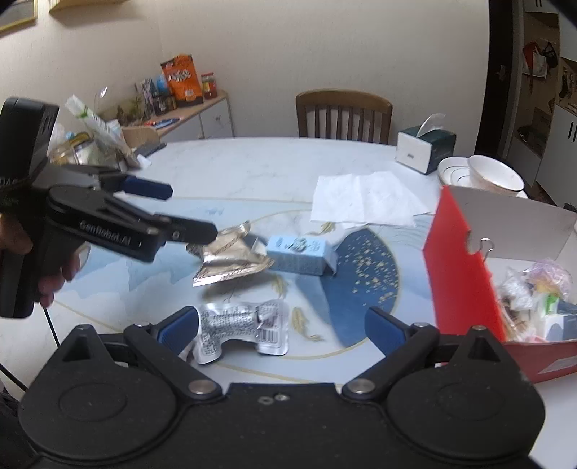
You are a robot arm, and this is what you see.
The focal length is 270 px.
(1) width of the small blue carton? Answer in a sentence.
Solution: I'd estimate 4.5 cm.
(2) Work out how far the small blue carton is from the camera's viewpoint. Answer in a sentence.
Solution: I'd estimate 31.7 cm.
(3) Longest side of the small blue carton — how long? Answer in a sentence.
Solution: I'd guess 8.8 cm.
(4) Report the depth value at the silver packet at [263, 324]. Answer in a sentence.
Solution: I'd estimate 27.4 cm.
